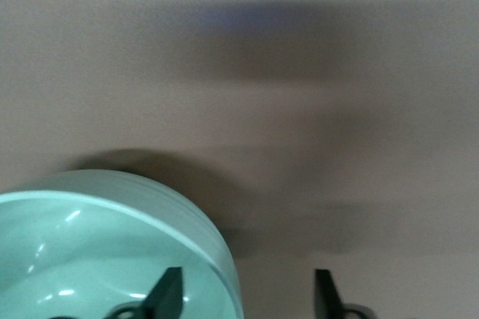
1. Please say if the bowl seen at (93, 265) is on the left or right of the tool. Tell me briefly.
Relative to the gripper, the bowl seen at (93, 265) is on the left.
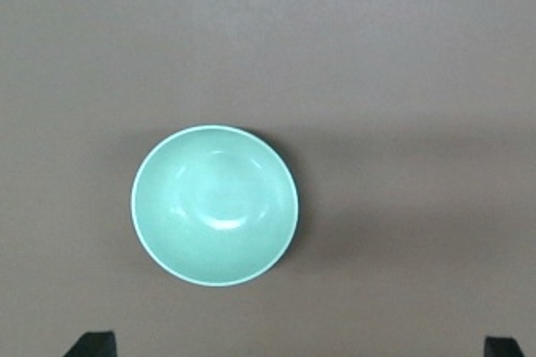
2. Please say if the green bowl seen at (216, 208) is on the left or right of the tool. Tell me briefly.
Relative to the gripper, the green bowl seen at (216, 208) is on the left.
